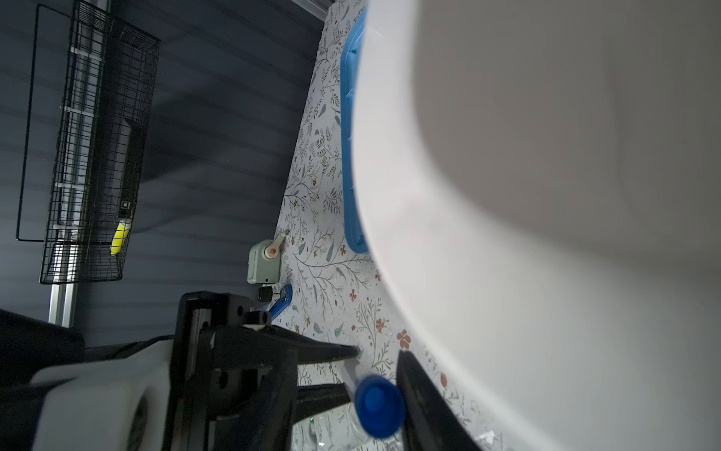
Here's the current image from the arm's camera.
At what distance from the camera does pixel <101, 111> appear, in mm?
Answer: 449 mm.
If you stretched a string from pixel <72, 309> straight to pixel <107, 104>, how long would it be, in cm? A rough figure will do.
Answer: 39 cm.
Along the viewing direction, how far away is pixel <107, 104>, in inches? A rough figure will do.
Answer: 18 in.
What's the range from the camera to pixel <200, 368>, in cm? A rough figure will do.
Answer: 14 cm.
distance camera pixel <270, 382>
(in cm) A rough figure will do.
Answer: 7 cm.
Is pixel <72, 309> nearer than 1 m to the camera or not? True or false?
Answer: True.
